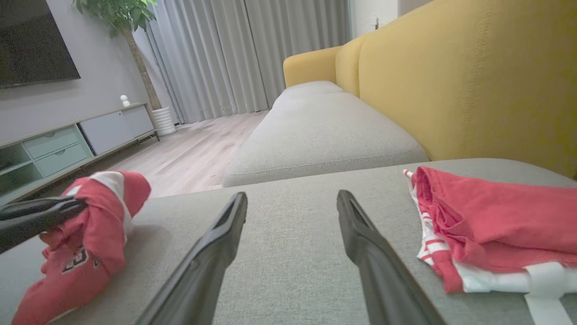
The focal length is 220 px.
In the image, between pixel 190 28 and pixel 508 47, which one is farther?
pixel 190 28

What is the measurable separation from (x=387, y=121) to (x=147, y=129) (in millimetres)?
2813

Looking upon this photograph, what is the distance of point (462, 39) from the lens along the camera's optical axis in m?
0.42

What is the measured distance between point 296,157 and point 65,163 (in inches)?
85.62

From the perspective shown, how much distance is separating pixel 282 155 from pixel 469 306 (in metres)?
0.49

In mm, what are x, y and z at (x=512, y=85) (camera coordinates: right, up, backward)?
(425, 180, -400)

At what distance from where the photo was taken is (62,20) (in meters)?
2.06

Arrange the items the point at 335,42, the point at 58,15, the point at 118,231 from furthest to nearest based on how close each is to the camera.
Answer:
1. the point at 335,42
2. the point at 58,15
3. the point at 118,231

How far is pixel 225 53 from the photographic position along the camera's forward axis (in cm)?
326.0

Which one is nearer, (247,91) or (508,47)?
(508,47)

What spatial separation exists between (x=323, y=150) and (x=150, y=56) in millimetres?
3873

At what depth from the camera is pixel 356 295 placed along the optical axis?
0.18 m

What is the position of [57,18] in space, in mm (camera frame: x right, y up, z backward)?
(-2266, 1580, -2002)

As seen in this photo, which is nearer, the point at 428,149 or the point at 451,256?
the point at 451,256

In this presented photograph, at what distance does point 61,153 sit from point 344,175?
234.4cm

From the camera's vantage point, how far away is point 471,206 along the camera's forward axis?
20.8cm

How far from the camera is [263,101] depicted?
11.573ft

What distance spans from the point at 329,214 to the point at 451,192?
0.434 ft

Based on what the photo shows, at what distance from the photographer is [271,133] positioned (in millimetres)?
765

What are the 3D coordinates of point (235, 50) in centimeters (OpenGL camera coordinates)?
(-78.6, 190.3, -322.7)

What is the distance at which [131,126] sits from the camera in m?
2.42

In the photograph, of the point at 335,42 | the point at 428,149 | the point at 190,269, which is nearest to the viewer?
the point at 190,269

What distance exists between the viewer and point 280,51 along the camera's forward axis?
3197 millimetres
